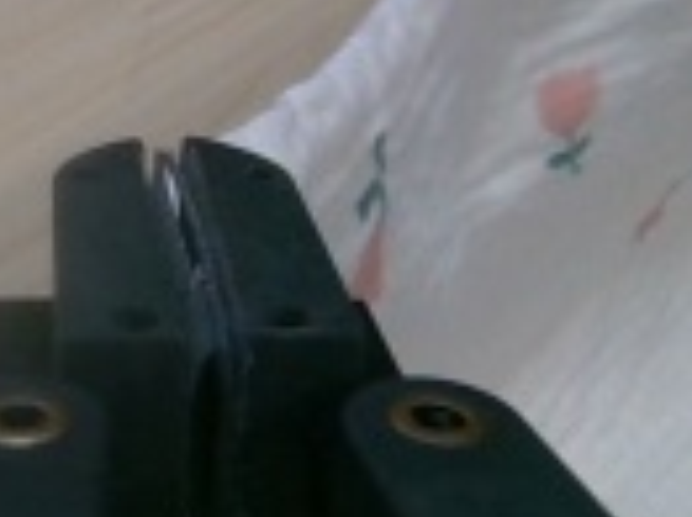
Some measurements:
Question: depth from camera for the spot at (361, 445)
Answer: Roughly 7.3cm

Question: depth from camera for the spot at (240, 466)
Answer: Roughly 8.0cm

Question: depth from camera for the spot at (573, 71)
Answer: Roughly 22.5cm

